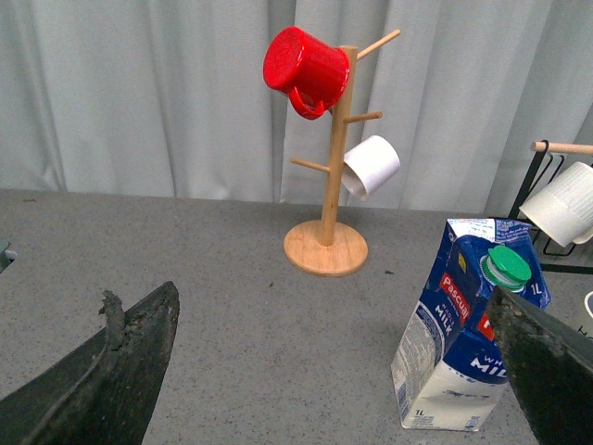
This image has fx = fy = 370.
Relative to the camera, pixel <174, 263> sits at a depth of 53 centimetres.
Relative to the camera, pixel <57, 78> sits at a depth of 57 centimetres.
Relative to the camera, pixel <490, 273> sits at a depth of 26 centimetres.
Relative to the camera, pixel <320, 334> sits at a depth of 44 centimetres.
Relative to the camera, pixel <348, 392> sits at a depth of 38 centimetres.
